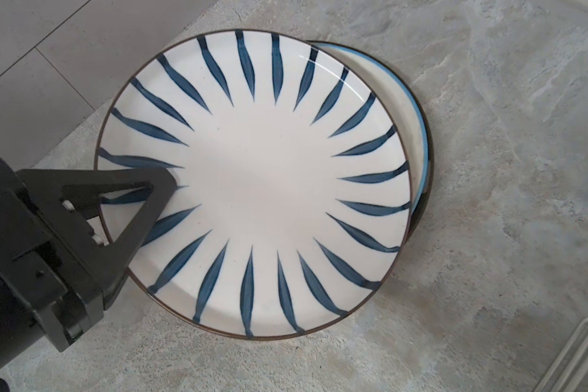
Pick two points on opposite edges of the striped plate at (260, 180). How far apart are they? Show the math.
Actual size ≈ 20.6 cm
Opposite edges: (231, 336), (289, 36)
Apparent size = √((289 − 231)² + (336 − 36)²) = 306 px
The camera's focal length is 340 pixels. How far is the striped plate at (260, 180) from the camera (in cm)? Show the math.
Distance = focal length × actual size / apparent size = 340 × 20.6 / 306 = 22.9 cm
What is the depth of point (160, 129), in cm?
23.2
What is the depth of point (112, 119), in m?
0.22
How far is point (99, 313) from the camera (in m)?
0.17
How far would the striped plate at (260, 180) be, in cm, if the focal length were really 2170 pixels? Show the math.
Distance = focal length × actual size / apparent size = 2170 × 20.6 / 306 = 146.1 cm
